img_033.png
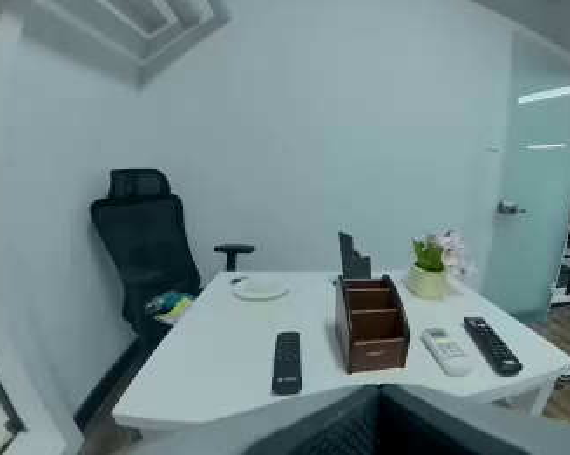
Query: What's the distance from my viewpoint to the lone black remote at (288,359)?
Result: 400 millimeters
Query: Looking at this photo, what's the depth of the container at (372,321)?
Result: 401 millimeters
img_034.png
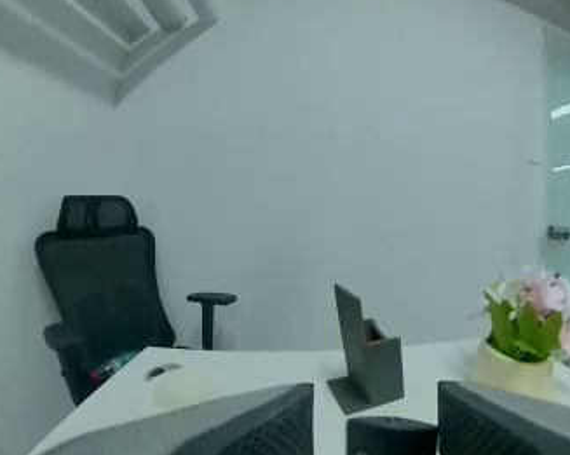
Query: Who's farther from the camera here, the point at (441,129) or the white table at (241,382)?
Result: The point at (441,129)
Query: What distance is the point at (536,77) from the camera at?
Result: 990 millimeters
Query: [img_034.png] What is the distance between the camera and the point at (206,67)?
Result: 1266 millimeters
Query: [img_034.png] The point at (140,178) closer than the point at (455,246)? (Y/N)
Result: N
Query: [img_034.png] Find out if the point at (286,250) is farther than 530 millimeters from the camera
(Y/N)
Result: Y
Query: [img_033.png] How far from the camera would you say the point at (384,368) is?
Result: 367 millimeters
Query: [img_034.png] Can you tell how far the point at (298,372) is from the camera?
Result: 401 millimeters
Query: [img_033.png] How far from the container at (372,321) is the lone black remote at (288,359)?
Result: 152 millimeters
